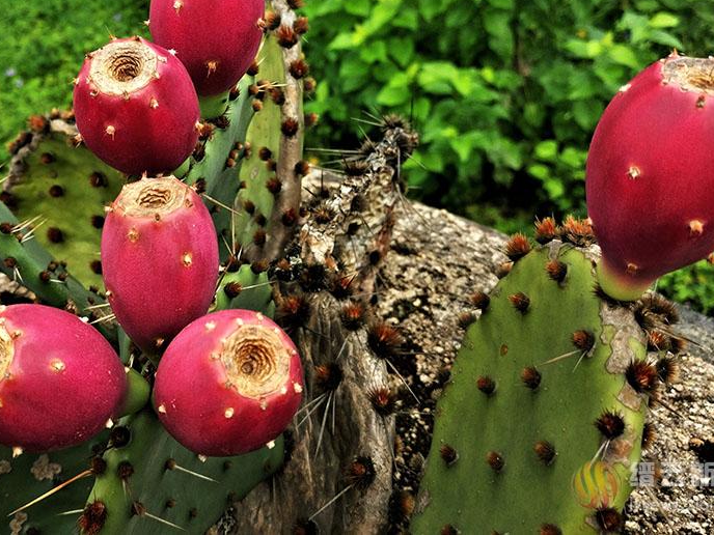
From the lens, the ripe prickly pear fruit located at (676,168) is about 30.1 cm away.
